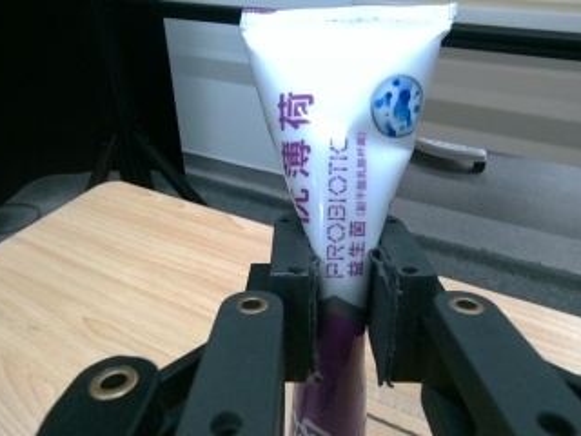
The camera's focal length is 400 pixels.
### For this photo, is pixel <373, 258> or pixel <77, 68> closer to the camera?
Looks like pixel <373, 258>.

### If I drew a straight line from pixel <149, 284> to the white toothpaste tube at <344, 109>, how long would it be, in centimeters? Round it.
~33cm

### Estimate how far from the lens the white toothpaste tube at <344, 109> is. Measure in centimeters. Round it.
The camera is 8cm from the white toothpaste tube at <344, 109>.

